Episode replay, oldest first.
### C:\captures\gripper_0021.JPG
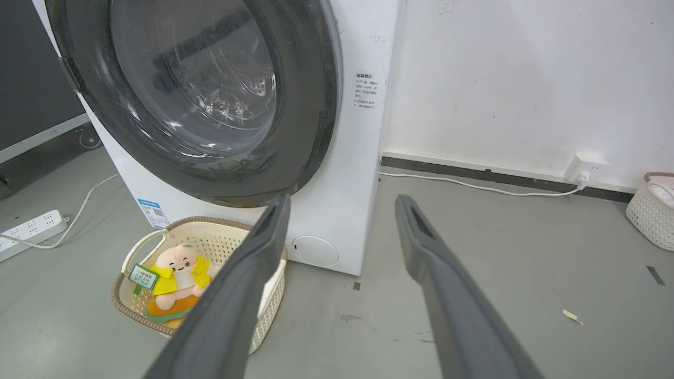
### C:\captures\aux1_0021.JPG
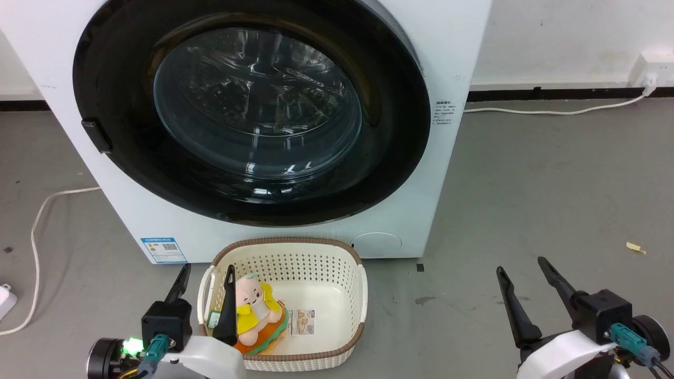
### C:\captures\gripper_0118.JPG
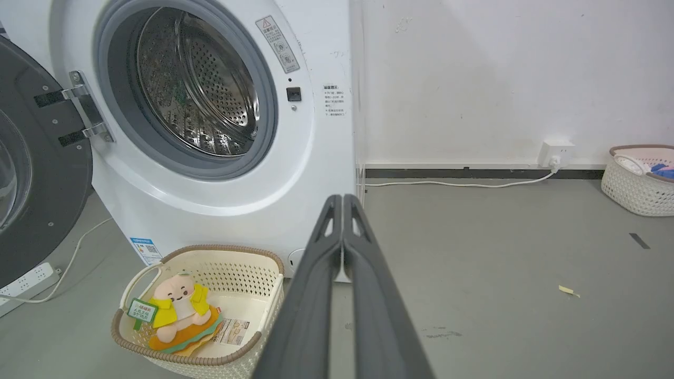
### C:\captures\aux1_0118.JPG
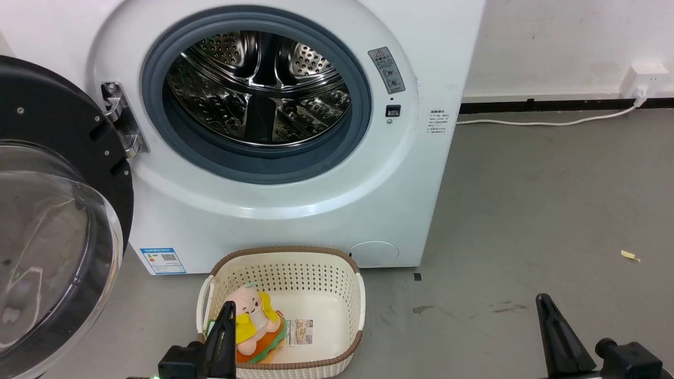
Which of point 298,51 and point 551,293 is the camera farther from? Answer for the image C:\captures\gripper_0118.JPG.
point 551,293

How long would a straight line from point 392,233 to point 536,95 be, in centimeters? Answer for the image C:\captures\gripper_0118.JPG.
64.7 centimeters

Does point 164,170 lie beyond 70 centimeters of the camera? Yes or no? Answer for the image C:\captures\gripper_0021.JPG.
no

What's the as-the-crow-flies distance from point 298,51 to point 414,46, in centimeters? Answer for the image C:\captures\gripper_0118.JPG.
56.2 centimeters

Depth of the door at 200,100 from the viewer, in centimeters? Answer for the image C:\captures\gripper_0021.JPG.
48.4 centimeters

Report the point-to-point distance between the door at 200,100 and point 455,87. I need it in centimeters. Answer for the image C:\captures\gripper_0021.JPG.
71.6 centimeters

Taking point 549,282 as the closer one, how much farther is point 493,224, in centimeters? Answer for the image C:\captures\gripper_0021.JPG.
15.5 centimeters

